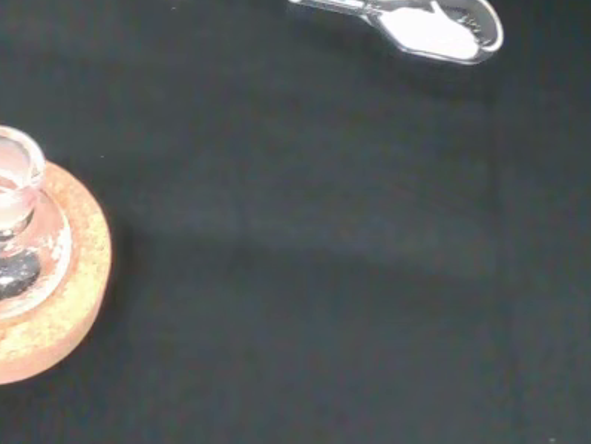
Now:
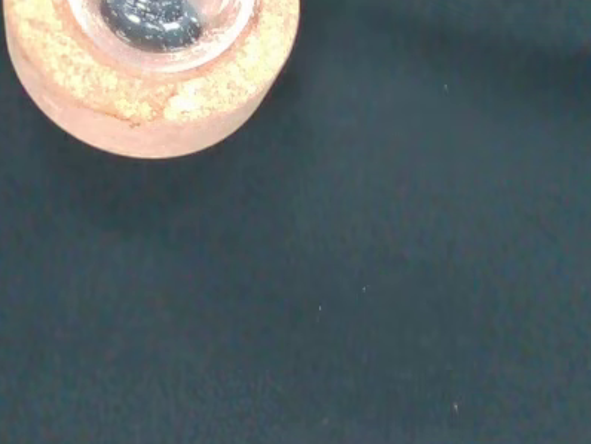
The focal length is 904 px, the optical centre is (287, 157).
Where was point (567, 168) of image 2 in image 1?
[350, 359]
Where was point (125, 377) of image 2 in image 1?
out of view
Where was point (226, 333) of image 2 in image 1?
out of view
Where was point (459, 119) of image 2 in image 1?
[258, 326]
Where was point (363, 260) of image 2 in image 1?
out of view
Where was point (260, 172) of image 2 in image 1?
[88, 388]
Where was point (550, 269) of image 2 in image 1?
out of view
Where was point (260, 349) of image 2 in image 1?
out of view
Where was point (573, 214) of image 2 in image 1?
[356, 398]
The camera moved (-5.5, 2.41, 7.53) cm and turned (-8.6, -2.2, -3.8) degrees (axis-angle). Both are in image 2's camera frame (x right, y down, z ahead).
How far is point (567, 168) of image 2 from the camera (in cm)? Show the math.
In image 1: (350, 359)
Lens distortion: small
Corrected for the turn = (350, 359) rotated by (8.6, 2.2, 3.8) degrees = (374, 225)
Parallax in x = 374 − 567 = -193 px
Pixels from centre = 374 − 287 = 87 px
Depth = (focal length × move right − pixels from centre × move ahead) / parallax = (904 × (-5.5) − 87 × 7.53) / (-193) = (-4972 − 655.11) / (-193) = -5627.11 / (-193) = 29.2 cm
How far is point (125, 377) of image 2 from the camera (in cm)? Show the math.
In image 1: out of view, so can't triangulate
Depth by eye ≈ 23.8 cm
